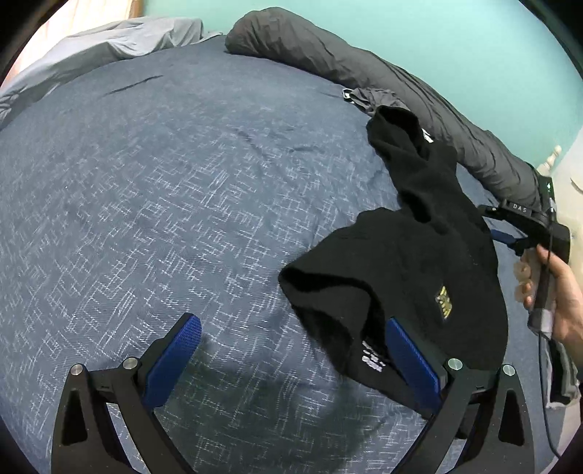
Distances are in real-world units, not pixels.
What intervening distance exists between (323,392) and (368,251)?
11.7cm

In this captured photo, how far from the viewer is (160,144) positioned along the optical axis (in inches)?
8.58

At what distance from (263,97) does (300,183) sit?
0.28 m

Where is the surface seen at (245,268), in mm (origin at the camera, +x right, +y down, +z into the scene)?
(-37, 14, 181)

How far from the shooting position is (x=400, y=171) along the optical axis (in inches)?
13.48

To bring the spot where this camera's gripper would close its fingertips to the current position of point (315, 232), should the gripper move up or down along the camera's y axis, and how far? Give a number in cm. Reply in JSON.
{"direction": "up", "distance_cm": 5.3}

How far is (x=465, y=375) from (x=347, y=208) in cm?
22.6

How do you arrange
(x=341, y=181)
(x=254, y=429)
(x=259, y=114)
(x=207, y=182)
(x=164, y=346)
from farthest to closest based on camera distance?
(x=259, y=114) → (x=341, y=181) → (x=207, y=182) → (x=254, y=429) → (x=164, y=346)

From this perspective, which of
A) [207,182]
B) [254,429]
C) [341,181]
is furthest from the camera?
[341,181]

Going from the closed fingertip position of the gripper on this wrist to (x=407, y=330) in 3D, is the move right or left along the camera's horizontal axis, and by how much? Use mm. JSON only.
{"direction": "right", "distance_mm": 54}

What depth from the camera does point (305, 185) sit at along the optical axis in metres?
0.25

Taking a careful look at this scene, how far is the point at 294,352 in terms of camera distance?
162 millimetres

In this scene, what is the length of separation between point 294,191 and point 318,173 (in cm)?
5.9

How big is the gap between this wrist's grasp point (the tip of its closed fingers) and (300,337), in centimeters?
5.1

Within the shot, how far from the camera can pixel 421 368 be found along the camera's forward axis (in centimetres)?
6.9

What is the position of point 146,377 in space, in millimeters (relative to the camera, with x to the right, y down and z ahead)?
(-51, 44, 58)

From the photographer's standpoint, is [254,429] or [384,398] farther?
[384,398]

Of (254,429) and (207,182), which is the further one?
(207,182)

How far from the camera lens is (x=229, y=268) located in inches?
6.94

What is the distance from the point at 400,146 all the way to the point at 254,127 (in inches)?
11.04

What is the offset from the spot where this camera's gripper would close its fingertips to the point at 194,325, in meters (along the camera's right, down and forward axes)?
(-0.051, 0.004, -0.025)

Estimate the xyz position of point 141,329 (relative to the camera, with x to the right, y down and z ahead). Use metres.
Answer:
(-0.106, 0.056, 0.128)

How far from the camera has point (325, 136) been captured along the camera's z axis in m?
0.35

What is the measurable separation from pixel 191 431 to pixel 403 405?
18.1cm

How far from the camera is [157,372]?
64 millimetres

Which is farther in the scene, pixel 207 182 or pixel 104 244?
pixel 207 182

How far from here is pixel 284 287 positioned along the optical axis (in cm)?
18.2
